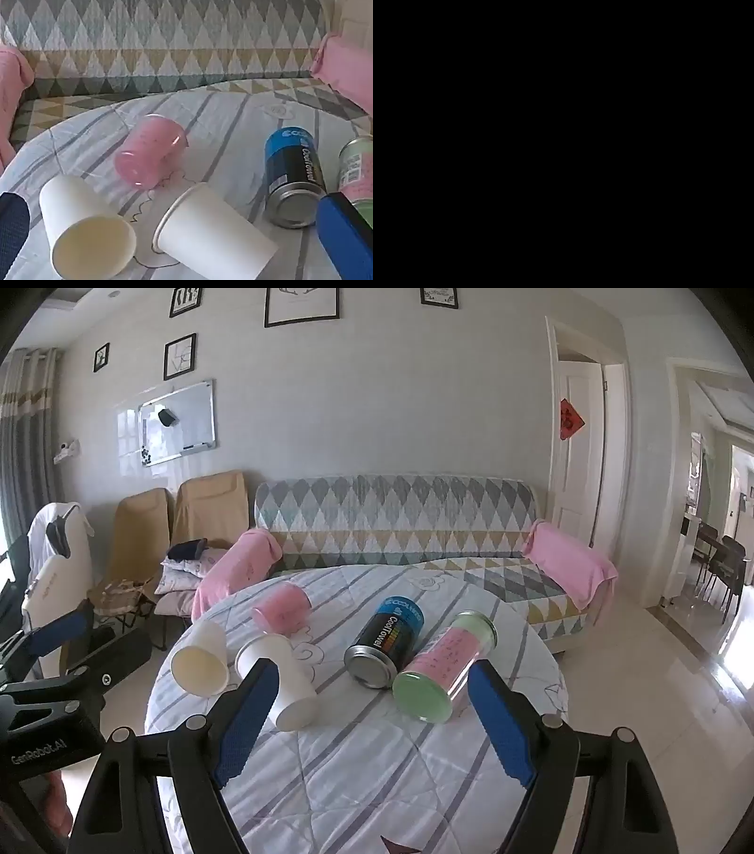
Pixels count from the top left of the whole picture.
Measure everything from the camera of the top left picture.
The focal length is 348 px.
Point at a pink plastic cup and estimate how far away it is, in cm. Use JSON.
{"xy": [150, 151], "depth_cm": 36.2}
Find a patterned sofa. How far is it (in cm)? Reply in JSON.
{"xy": [161, 38], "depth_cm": 145.7}
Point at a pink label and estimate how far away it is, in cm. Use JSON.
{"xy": [367, 175], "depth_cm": 30.4}
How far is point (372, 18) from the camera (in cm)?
251.4
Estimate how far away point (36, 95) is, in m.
1.346
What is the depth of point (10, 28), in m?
1.274
